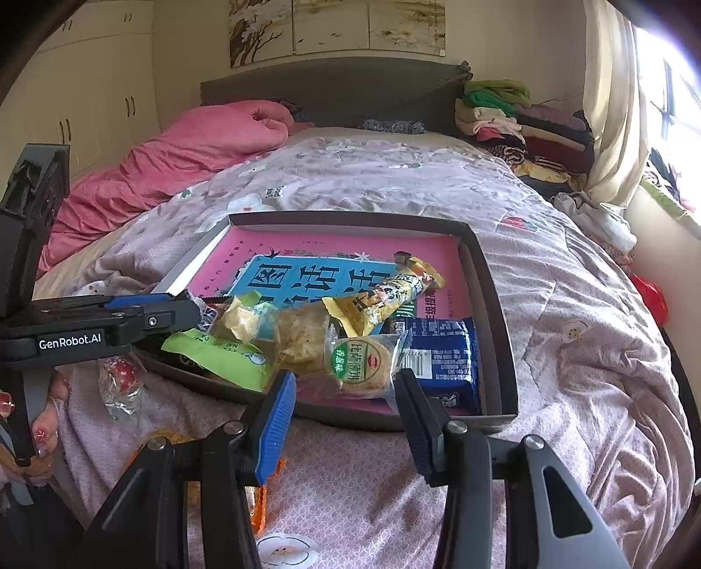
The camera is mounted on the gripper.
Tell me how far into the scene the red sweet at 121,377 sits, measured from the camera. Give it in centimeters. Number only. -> 13.7
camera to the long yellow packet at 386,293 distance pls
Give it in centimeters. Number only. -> 18.8
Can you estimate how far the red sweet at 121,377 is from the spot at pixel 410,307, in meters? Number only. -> 0.236
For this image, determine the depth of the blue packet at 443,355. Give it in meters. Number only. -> 0.156
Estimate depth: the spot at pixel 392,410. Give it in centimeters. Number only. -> 14.7
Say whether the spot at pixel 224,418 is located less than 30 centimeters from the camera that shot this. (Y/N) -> Y.
